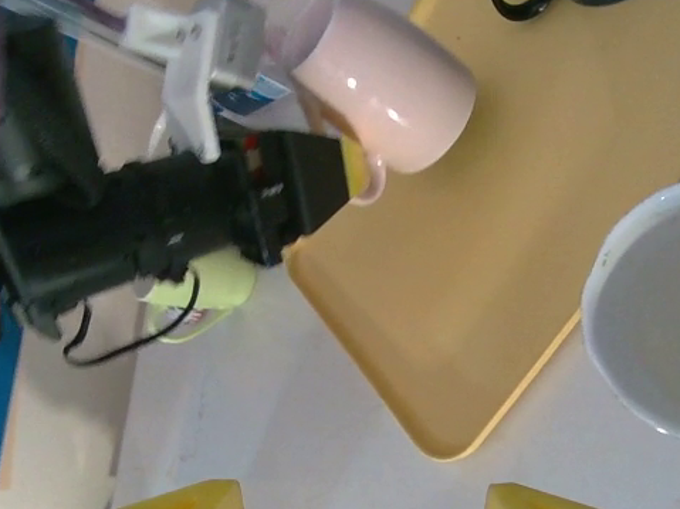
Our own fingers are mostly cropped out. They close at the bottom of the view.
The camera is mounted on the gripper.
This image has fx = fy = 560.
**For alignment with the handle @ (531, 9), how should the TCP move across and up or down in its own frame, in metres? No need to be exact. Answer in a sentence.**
Move the gripper 0.11 m to the right and 0.08 m up.

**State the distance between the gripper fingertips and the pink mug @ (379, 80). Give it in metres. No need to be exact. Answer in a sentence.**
The pink mug @ (379, 80) is located 0.27 m from the end effector's fingertips.

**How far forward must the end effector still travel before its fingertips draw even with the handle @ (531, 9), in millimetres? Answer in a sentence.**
Measured along the approach axis, the fingertips are short of the handle @ (531, 9) by 336 mm.

